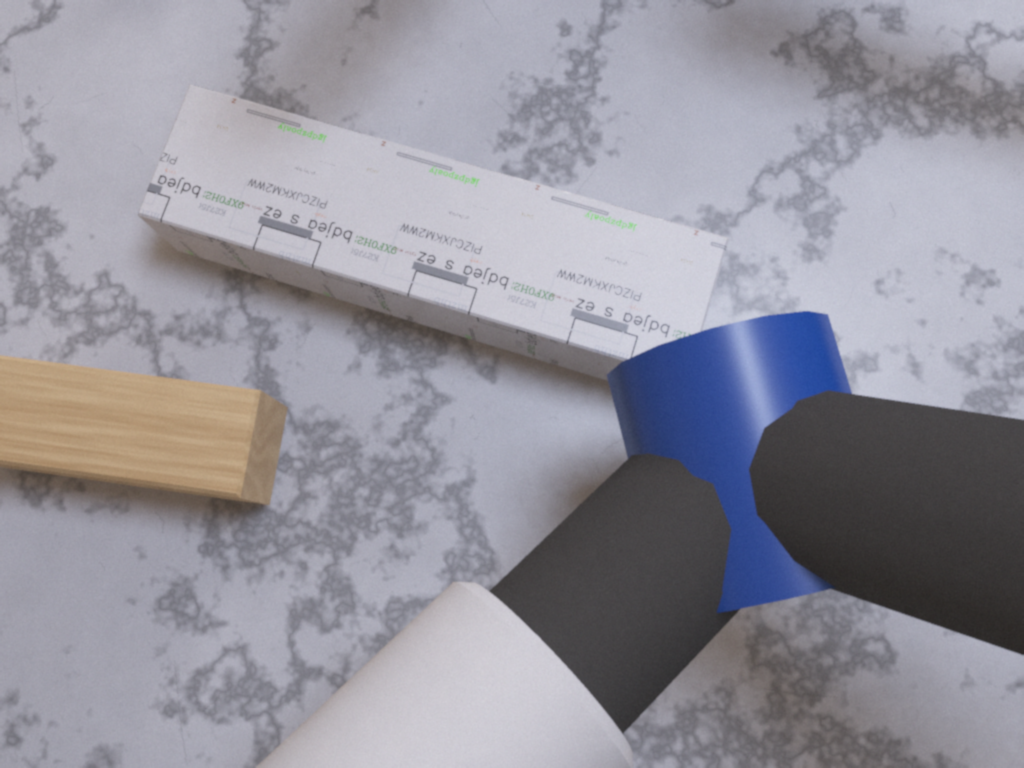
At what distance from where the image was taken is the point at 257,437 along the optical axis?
0.311 m

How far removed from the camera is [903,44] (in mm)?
359

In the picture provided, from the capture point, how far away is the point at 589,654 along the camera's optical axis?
207 millimetres

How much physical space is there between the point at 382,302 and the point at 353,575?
3.63 inches

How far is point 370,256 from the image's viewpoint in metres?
0.311

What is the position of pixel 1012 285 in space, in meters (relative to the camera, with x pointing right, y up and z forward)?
(0.174, 0.034, 0.341)

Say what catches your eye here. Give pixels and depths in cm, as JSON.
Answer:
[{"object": "box", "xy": [427, 236], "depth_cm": 31.2}]

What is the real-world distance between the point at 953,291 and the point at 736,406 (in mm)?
163

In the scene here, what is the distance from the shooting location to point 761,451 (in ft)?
0.711

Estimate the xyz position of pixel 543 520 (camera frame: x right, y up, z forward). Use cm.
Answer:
(1.1, -4.6, 33.1)

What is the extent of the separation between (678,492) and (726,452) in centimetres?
1.4

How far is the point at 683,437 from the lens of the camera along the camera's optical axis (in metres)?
0.224

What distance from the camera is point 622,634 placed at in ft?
0.685

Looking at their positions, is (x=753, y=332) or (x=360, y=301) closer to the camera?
(x=753, y=332)

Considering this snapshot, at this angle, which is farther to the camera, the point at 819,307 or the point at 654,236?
the point at 819,307

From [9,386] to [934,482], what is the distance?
270 millimetres

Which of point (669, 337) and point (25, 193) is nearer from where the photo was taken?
point (669, 337)

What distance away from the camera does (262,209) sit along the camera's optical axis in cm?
31.6
